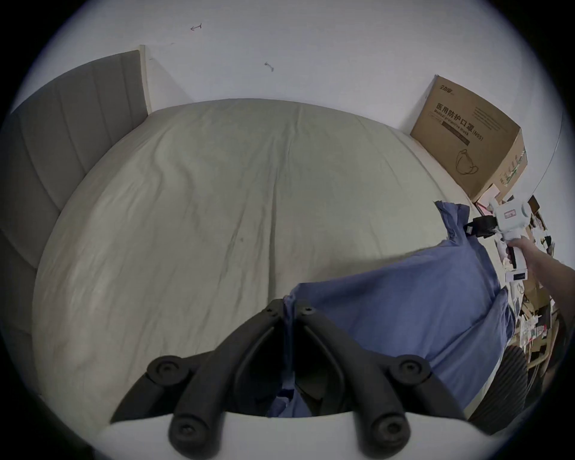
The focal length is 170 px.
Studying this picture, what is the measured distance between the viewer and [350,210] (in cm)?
25.3

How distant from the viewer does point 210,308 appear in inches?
5.71

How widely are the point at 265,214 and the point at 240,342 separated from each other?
0.576ft

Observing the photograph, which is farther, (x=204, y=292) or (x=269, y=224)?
(x=269, y=224)

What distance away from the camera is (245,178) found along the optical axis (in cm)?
26.0

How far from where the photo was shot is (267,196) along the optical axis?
24.2cm

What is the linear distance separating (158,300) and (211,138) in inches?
13.93

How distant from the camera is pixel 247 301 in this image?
6.14 inches

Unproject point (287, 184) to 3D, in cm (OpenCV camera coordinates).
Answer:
(0.0, -7.4, 26.5)

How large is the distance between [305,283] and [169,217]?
0.637 ft

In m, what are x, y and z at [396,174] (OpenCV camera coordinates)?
(0.275, -0.143, 0.363)

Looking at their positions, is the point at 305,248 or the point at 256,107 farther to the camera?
the point at 256,107

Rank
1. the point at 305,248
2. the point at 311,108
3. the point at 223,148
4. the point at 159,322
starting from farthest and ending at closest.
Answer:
the point at 311,108, the point at 223,148, the point at 305,248, the point at 159,322

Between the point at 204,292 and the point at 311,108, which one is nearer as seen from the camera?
the point at 204,292

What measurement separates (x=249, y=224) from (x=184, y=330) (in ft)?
0.471

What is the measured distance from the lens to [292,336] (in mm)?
86

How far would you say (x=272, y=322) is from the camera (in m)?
0.078

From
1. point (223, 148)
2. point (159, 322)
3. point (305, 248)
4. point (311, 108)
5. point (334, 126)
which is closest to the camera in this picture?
point (159, 322)

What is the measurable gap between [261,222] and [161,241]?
132mm

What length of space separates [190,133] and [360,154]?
443mm

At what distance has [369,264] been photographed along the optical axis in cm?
20.1

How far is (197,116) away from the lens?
430mm

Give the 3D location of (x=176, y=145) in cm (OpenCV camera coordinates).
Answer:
(-25.8, -19.9, 30.8)
